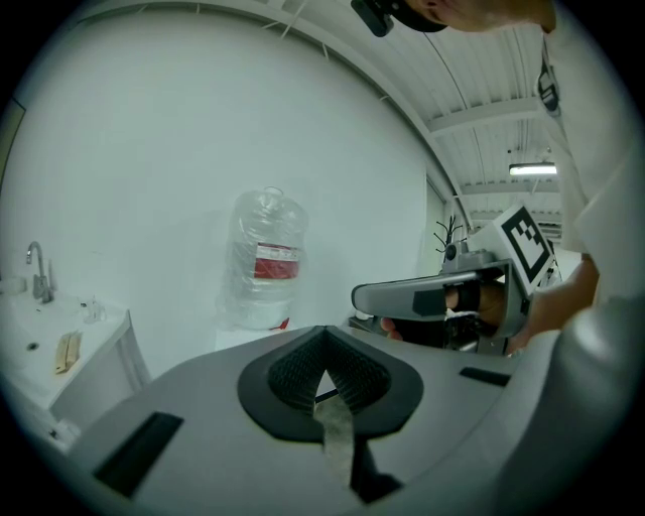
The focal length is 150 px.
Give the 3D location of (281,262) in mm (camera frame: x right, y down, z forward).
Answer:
(-119, 17, 426)

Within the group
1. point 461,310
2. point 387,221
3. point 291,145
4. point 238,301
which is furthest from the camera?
point 387,221

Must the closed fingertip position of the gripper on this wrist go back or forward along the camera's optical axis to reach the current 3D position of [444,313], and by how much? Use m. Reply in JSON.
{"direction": "back", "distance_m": 0.028}

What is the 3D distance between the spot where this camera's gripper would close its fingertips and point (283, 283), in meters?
0.351

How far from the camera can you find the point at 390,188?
3.675ft

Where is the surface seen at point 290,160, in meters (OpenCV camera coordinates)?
(-0.158, -0.465, 0.656)

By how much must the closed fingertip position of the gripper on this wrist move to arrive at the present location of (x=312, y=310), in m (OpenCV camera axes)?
(-0.064, 0.239, 0.682)

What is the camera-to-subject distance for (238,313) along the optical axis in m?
0.385

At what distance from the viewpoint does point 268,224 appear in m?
0.400

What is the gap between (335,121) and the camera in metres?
0.773

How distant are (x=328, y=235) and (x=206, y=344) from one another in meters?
0.781

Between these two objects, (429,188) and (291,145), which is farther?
(429,188)

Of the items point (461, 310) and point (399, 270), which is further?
point (399, 270)

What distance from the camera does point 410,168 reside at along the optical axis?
1328 mm

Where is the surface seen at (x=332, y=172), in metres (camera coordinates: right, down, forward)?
(0.049, -0.475, 0.795)

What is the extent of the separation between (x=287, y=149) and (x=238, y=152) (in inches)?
9.27

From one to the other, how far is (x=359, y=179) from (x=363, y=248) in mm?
451

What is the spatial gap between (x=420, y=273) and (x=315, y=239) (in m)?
1.453

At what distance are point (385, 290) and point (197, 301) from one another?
67.8cm

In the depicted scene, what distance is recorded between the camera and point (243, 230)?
38.5cm

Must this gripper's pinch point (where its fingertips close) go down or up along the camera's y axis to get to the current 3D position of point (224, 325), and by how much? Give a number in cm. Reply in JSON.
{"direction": "down", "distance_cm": 17.2}

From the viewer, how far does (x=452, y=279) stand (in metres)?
0.084

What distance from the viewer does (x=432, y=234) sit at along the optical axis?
2.182 metres

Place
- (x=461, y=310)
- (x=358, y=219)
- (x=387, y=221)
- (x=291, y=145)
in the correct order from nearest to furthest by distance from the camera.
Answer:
(x=461, y=310) < (x=291, y=145) < (x=358, y=219) < (x=387, y=221)

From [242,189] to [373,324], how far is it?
1.016 m

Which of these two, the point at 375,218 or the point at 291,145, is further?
the point at 375,218

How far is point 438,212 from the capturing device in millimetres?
2400
